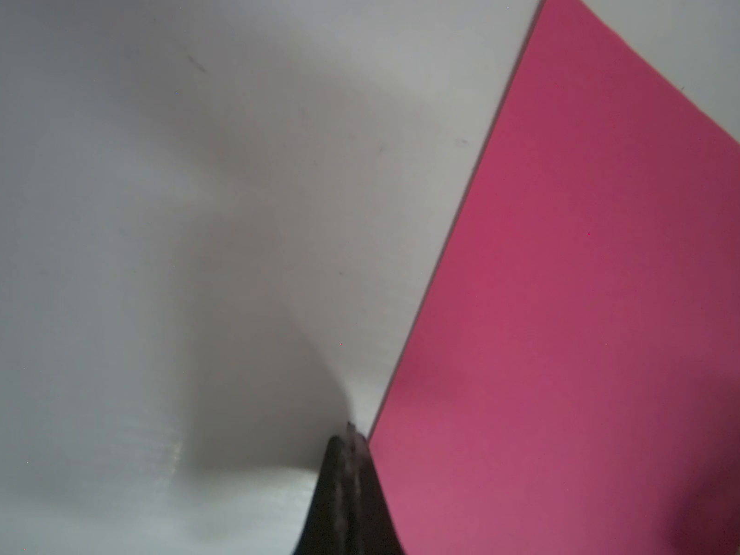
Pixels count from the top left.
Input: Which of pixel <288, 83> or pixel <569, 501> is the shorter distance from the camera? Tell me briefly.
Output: Pixel <288, 83> is nearer.
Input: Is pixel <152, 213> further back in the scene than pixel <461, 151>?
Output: no
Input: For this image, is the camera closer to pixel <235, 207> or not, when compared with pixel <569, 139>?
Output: yes
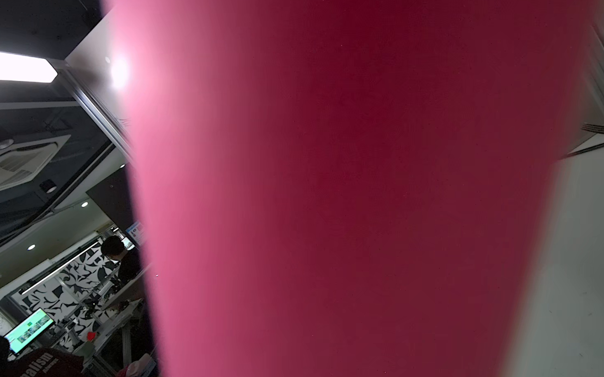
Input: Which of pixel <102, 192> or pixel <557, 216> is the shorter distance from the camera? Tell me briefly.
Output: Pixel <557, 216> is nearer.
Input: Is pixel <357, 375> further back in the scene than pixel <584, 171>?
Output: no
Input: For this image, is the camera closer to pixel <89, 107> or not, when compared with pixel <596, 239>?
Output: no
